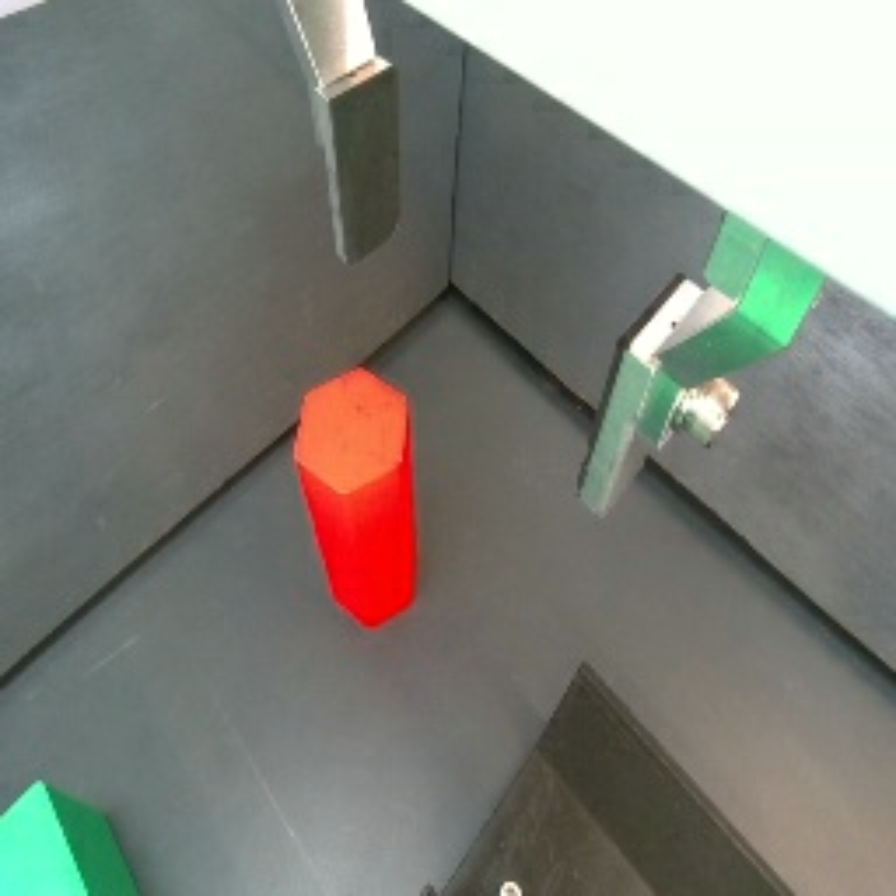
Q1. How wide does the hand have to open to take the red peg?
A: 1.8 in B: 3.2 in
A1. A

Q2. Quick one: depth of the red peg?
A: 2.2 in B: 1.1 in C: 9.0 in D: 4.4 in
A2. C

